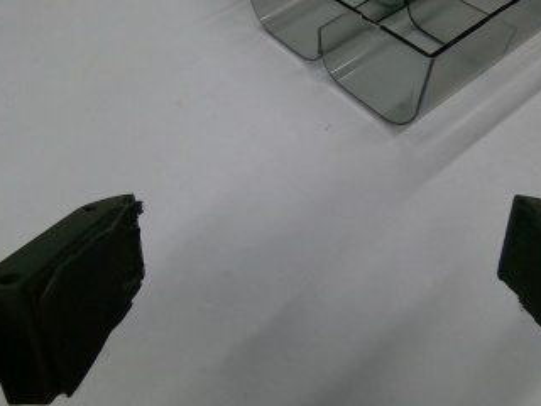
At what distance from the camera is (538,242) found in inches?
2.93

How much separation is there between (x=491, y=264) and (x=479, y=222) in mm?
18

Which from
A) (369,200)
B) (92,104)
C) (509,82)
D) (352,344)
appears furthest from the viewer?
(92,104)

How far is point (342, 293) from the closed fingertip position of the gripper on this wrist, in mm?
35

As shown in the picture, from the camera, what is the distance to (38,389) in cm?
6.3

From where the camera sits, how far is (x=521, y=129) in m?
0.158

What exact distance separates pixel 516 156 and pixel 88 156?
0.651 feet

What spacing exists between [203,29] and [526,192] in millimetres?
193

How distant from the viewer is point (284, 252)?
0.478 ft

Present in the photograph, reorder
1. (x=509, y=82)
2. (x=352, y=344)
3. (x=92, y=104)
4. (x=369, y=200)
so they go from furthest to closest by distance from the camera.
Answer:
(x=92, y=104)
(x=509, y=82)
(x=369, y=200)
(x=352, y=344)

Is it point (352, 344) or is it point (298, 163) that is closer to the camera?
point (352, 344)

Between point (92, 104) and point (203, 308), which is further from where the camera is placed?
point (92, 104)

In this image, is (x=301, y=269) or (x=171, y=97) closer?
(x=301, y=269)

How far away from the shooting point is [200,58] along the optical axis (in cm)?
21.1

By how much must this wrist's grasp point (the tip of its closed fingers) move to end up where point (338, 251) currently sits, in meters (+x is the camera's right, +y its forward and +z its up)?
(0.010, 0.030, -0.011)

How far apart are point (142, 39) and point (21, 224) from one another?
12.6 centimetres

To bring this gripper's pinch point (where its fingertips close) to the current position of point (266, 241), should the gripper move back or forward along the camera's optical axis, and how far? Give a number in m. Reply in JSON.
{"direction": "forward", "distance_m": 0.037}

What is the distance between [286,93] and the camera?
18.9cm

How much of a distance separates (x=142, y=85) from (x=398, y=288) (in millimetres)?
168

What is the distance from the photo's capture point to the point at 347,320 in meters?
0.130

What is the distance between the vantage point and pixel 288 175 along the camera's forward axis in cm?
16.4

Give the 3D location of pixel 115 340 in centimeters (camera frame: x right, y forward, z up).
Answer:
(-5.7, 13.8, -5.1)

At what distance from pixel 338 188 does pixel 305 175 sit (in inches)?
0.64

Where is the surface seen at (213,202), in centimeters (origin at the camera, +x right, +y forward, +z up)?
(-2.4, 16.2, 0.0)

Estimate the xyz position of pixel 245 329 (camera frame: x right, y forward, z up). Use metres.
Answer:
(-0.009, 0.134, -0.046)

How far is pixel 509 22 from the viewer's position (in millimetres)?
143

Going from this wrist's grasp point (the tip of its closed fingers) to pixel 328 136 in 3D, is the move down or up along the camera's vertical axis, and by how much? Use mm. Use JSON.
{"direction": "up", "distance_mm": 39}
